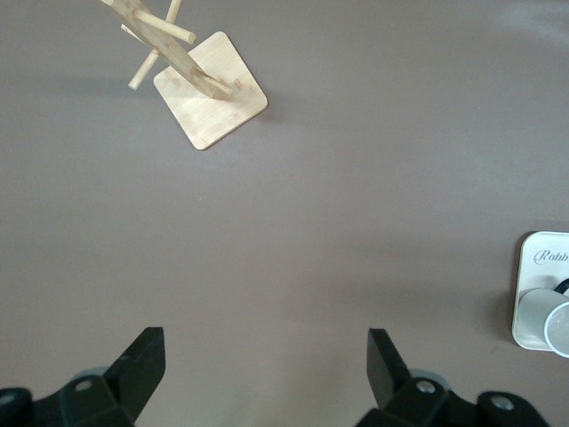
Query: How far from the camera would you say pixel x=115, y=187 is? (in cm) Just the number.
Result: 66.3
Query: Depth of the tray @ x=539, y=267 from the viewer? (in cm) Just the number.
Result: 62.6
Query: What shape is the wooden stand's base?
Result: Square with rounded corners
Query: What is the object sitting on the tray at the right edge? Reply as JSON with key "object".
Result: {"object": "mug"}
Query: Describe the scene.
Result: A plain grey-brown surface is seen from above, with a wooden peg stand at the top left and a white mug lying on a white tray at the right edge. Two black gripper fingers reach in from the bottom, and the middle of the surface is empty.
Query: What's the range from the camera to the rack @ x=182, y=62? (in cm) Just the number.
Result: 46.5
